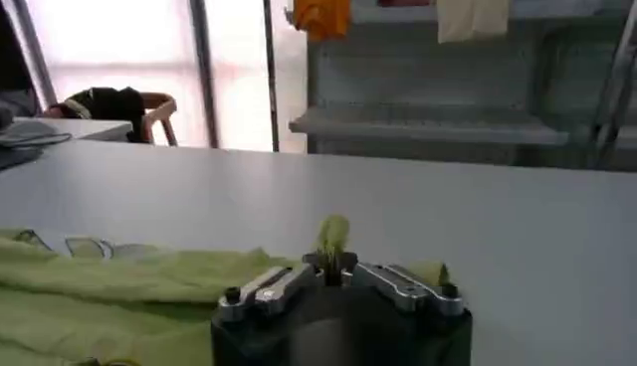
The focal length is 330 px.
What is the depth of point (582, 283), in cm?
29.0
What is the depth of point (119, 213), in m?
0.428
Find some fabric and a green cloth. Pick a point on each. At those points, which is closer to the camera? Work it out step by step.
Fabric: pixel (472, 19), depth ~ 95.0 cm
Green cloth: pixel (120, 307), depth ~ 26.6 cm
Compare the depths: 26.6 < 95.0
Closer: green cloth
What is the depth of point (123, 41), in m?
1.936
